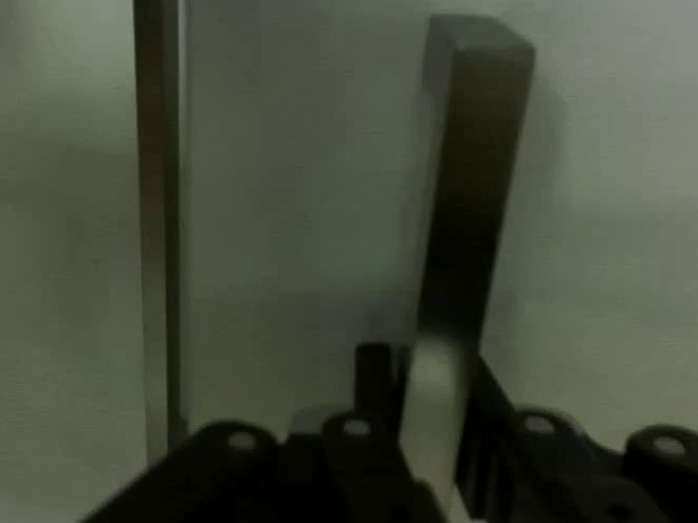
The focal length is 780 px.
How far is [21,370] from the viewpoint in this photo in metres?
0.427

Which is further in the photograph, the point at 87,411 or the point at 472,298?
the point at 87,411

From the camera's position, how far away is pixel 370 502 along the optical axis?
0.099 meters

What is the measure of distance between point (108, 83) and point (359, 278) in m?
0.197

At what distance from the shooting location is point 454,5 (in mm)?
163

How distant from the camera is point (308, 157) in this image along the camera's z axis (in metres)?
0.181

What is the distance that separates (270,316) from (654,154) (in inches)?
3.73

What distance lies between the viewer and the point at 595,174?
0.585ft

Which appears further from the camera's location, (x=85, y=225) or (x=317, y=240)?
(x=85, y=225)

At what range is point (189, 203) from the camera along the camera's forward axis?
192 millimetres

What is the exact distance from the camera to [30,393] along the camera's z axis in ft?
1.422

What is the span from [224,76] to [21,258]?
0.852 ft

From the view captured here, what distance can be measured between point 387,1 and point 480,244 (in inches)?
2.22

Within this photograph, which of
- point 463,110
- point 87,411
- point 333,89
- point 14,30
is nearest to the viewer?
point 463,110

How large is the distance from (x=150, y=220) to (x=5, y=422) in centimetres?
21.2

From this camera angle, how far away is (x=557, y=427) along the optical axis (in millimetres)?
132

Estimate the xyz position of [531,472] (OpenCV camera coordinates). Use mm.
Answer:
(26, 31, 114)

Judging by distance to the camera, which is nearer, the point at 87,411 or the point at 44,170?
the point at 44,170

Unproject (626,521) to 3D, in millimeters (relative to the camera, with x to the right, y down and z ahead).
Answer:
(34, 32, 98)

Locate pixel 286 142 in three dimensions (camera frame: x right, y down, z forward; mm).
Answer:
(-15, -28, 180)

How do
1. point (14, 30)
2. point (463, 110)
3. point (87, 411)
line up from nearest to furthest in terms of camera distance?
point (463, 110), point (14, 30), point (87, 411)

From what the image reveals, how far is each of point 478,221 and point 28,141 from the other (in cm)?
28.2

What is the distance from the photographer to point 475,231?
14.4cm
